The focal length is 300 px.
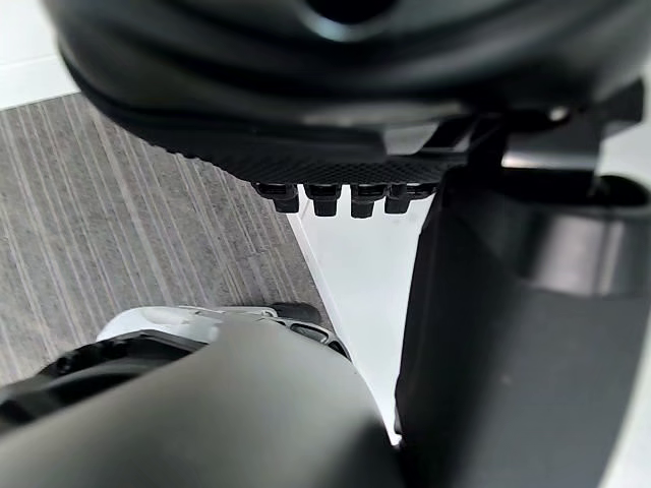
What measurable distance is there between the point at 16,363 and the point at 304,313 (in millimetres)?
502

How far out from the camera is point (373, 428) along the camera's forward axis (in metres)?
0.07

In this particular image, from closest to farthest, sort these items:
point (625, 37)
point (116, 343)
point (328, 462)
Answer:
point (625, 37) < point (328, 462) < point (116, 343)

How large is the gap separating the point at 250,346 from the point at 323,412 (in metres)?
0.03

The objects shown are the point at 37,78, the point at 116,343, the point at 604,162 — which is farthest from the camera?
the point at 37,78

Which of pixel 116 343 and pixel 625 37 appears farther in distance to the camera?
pixel 116 343

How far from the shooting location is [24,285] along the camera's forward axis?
0.52 meters

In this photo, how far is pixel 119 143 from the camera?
1.948 ft

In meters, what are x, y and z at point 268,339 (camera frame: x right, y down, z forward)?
(-0.020, 0.022, 0.084)

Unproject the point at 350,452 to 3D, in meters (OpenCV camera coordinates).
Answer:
(0.002, 0.039, 0.062)

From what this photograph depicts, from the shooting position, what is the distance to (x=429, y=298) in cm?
5.2

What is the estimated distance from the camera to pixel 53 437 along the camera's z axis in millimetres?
50

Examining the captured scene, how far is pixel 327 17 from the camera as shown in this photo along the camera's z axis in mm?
39

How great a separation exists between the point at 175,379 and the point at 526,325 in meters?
0.07

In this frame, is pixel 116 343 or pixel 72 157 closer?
pixel 116 343

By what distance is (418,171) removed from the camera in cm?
6.7

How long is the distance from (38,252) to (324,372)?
0.68m

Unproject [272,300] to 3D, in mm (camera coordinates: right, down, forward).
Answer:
(-143, 85, 630)

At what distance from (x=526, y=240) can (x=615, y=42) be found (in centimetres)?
2.7

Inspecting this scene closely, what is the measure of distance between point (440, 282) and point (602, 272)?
20mm

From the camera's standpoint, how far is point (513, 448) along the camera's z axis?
1.67 inches

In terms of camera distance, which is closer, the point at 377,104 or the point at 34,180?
the point at 377,104

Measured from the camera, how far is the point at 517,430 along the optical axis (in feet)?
0.14
